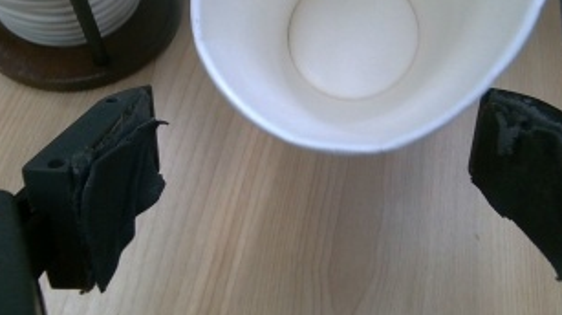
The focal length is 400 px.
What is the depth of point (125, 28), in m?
0.21
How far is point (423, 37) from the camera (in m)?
0.13
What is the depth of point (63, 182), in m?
0.06
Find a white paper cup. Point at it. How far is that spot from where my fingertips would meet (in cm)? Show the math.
Where the fingertips would meet: pixel (308, 128), depth ≈ 11.4 cm
White paper cup: pixel (372, 21), depth ≈ 14.0 cm
Ahead = object depth − fingertip depth = 14.0 − 11.4 = 2.6 cm
Right of the fingertips ≈ 2.5 cm
Down from the fingertips ≈ -3.6 cm
Straight-line distance = √(ahead² + right² + down²) = √(2.6² + 2.5² + (-3.6)²) = 5.1 cm
